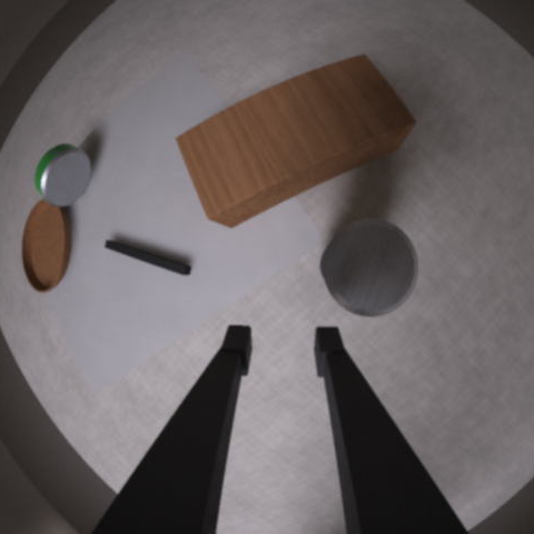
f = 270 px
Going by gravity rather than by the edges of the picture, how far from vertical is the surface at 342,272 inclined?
~90°
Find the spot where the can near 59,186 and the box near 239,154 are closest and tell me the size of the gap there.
~17.3 centimetres
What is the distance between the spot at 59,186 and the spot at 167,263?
~19.7 centimetres
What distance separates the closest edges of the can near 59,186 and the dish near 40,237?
~0.9 centimetres
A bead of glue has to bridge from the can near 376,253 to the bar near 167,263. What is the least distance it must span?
~13.9 centimetres
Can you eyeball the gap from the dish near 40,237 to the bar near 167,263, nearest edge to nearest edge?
~8.3 centimetres
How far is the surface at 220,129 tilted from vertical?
~90°
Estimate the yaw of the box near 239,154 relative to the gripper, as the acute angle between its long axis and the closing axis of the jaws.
~27°
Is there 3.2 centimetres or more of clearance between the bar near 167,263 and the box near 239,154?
yes
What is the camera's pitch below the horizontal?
~79°
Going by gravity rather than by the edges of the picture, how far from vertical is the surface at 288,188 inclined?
~0°
